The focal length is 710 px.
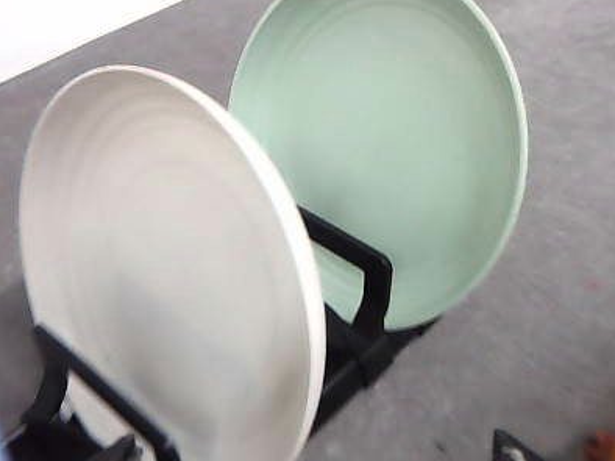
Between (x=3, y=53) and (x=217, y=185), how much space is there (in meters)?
0.46

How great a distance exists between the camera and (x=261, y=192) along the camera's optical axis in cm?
29.5

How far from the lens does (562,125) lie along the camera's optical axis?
0.60 metres

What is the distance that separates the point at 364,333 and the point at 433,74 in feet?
0.49

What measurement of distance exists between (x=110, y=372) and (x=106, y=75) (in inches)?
6.14

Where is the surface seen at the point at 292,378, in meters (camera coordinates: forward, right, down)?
(0.292, -0.006, 0.062)

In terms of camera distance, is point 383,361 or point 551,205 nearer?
point 383,361

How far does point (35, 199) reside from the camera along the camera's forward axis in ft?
1.25

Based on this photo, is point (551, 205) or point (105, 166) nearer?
point (105, 166)

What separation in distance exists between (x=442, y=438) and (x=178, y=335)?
0.507ft

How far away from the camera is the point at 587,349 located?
0.42 metres

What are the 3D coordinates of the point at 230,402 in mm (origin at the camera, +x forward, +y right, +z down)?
(336, -37, 83)

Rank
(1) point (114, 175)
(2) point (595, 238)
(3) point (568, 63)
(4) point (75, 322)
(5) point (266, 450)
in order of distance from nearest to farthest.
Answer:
(5) point (266, 450), (1) point (114, 175), (4) point (75, 322), (2) point (595, 238), (3) point (568, 63)

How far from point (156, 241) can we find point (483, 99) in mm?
181

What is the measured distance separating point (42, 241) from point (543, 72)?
480 millimetres

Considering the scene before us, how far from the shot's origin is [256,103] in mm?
457

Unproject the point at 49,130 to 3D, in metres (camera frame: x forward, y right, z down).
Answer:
(0.359, -0.128, -0.049)

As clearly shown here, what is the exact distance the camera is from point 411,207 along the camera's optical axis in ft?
1.35

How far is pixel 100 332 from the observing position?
15.10 inches

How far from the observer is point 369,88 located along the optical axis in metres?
0.42

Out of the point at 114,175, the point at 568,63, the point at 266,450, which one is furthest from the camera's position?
the point at 568,63

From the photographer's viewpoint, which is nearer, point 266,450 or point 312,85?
point 266,450

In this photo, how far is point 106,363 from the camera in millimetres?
381
